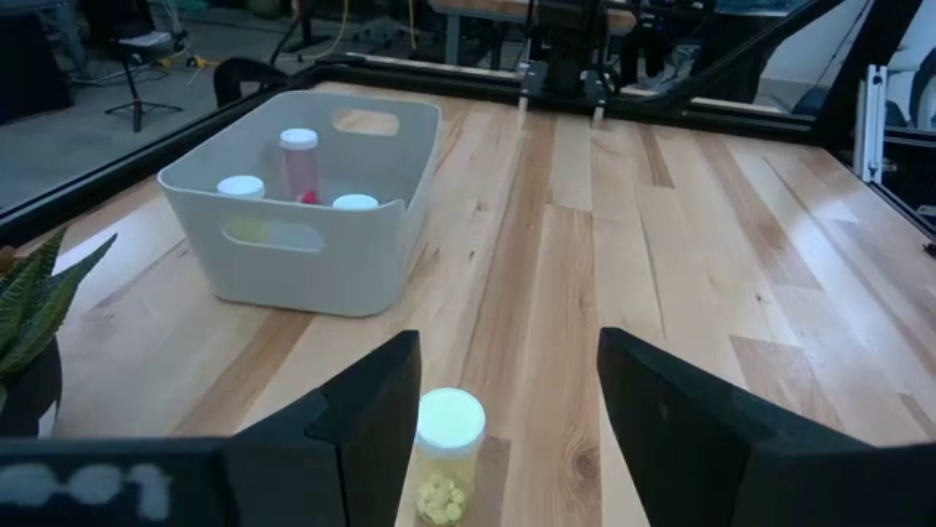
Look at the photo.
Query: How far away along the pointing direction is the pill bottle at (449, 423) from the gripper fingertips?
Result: 2.0 inches
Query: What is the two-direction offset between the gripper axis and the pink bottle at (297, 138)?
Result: 5.8 inches to the left / 1.0 inches up
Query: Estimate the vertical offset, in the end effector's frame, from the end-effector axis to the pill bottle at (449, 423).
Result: 2.4 inches down
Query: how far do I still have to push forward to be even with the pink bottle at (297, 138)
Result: 11.1 inches
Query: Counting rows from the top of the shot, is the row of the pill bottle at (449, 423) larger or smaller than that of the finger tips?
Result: larger
